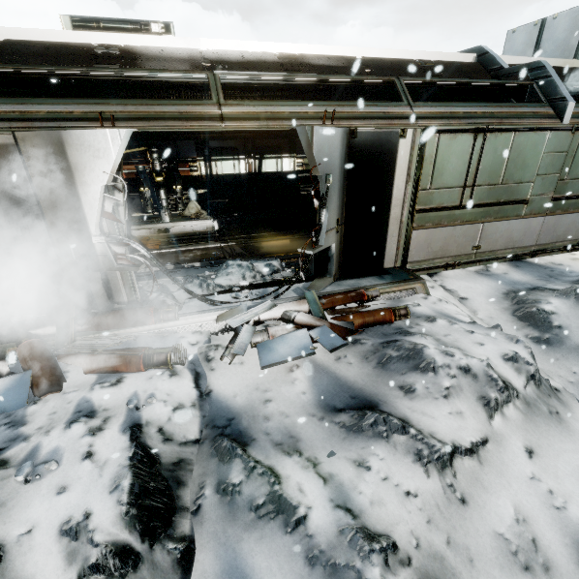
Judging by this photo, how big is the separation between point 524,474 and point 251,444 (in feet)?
9.10

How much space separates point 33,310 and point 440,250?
788 cm

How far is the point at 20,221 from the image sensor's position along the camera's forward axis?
4.57 m

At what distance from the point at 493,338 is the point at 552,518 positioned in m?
2.12

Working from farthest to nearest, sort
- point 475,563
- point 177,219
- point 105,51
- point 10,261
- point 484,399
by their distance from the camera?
point 177,219, point 105,51, point 10,261, point 484,399, point 475,563

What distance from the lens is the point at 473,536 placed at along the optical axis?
106 inches

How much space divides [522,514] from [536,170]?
6.80 metres

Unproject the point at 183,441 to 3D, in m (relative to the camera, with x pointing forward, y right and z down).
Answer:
(3.33, -1.16, 1.66)

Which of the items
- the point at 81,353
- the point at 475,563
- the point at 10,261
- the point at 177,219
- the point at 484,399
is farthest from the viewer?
the point at 177,219

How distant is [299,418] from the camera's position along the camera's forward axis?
358 cm

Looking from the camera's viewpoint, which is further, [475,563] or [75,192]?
[75,192]

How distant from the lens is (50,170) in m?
4.07

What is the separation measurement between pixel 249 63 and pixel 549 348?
7.75 metres

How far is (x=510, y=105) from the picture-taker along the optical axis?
263 inches

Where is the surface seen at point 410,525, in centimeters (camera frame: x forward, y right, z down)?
(261, 103, 202)

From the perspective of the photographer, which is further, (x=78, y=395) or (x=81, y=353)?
(x=81, y=353)

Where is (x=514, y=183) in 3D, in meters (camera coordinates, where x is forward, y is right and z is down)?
(6.71, 4.78, -2.24)

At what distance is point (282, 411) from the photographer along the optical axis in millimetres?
3696

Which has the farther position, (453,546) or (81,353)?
(81,353)

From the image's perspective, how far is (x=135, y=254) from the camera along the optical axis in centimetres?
939

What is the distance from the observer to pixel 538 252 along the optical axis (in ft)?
25.6

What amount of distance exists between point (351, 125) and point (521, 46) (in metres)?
15.0

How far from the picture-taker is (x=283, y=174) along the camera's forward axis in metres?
13.4
